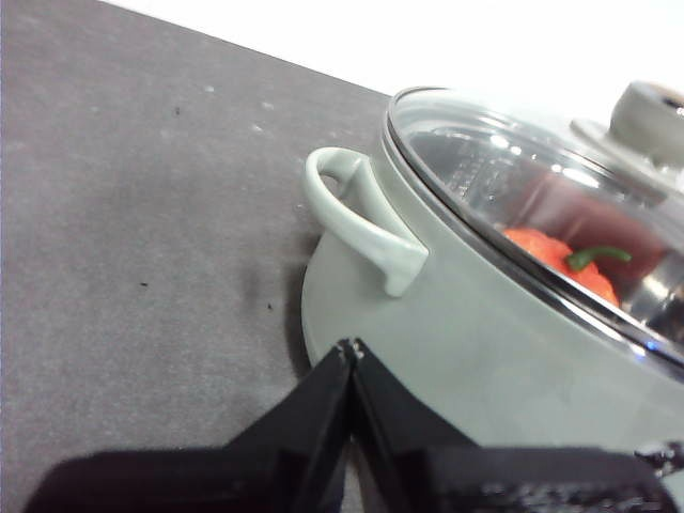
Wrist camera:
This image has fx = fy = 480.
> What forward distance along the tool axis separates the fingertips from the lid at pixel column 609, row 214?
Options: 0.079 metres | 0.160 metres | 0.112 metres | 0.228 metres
0.160 metres
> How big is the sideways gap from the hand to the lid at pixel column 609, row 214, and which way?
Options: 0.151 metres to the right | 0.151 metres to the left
0.151 metres to the right
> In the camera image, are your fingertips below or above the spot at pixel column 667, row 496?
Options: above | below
above
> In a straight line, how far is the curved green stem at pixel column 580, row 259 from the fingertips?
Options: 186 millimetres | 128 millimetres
186 millimetres
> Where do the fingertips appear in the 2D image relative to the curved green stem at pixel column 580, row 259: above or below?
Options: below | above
below
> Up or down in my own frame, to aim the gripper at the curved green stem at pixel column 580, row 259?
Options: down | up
down
